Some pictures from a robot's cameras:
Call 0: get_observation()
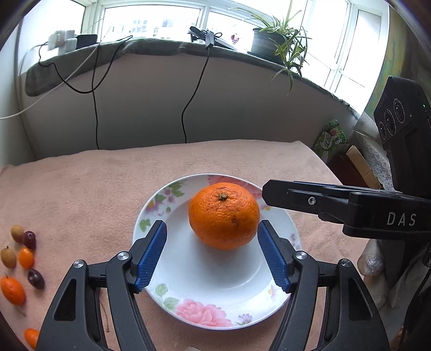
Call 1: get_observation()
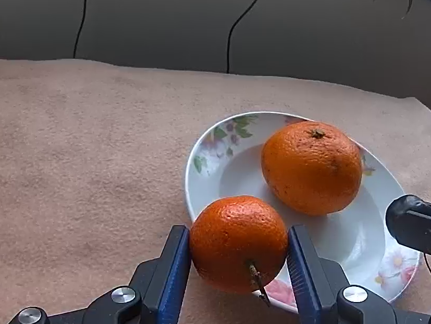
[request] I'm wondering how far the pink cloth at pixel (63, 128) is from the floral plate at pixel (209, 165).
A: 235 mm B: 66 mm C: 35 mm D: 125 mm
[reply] D: 125 mm
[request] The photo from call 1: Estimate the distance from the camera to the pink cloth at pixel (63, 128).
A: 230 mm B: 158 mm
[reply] A: 230 mm
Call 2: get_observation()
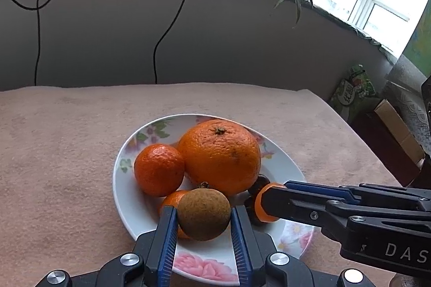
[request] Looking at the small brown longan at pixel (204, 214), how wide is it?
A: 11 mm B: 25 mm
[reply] B: 25 mm
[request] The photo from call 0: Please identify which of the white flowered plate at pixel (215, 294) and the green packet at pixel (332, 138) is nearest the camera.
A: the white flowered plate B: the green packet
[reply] A: the white flowered plate
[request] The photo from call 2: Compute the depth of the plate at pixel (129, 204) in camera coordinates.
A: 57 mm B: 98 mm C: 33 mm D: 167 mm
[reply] D: 167 mm
